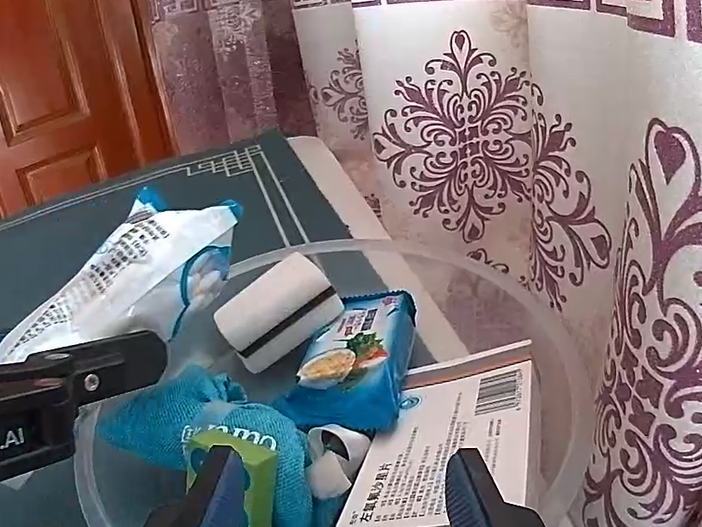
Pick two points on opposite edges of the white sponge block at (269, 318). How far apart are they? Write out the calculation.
Physical span ~ 5.9 cm
Endpoints: (231, 348), (326, 276)
Span in the image = sqrt((326 - 231)**2 + (348 - 276)**2) = 119 px
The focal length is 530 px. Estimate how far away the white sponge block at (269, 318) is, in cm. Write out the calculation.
Depth = focal length * physical span / span in the image = 530 * 5.9 / 119 = 26.3 cm
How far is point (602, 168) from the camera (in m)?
0.181
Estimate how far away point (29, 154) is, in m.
0.910
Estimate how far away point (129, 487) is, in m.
0.204
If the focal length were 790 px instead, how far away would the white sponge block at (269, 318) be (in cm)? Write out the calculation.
Depth = focal length * physical span / span in the image = 790 * 5.9 / 119 = 39.2 cm
